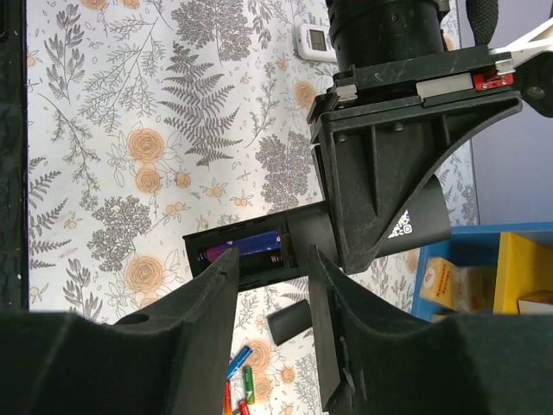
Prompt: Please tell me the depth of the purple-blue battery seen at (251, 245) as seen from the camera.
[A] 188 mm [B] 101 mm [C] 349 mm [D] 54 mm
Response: [A] 188 mm

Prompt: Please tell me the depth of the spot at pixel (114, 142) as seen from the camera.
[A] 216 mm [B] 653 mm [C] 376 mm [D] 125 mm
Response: [C] 376 mm

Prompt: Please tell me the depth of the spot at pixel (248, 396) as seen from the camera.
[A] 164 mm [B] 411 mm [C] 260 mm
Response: [B] 411 mm

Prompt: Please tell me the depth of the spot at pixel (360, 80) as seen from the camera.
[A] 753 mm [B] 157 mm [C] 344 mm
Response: [B] 157 mm

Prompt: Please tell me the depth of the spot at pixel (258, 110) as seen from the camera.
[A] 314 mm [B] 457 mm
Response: [B] 457 mm

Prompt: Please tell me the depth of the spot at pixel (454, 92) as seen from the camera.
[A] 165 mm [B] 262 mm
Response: [A] 165 mm

